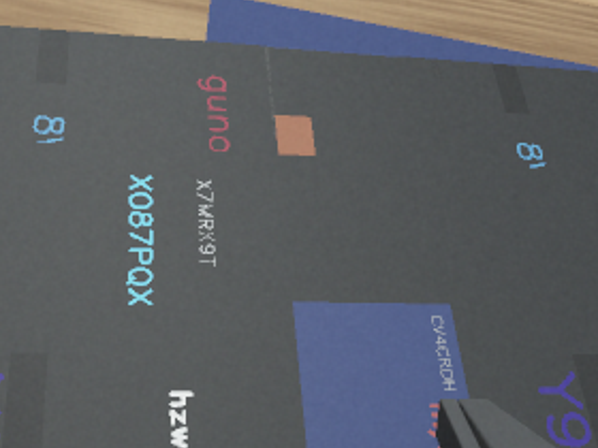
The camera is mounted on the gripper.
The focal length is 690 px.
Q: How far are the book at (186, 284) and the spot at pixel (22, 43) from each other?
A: Roughly 56 mm
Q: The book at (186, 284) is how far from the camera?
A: Roughly 116 mm
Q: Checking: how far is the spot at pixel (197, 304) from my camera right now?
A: Roughly 115 mm
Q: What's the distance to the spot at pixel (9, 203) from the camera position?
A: Roughly 111 mm
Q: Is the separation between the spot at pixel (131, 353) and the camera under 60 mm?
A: Nope
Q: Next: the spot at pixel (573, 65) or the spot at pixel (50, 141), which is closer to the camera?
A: The spot at pixel (50, 141)
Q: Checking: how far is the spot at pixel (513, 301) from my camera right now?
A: Roughly 133 mm
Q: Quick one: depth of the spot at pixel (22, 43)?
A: Roughly 123 mm
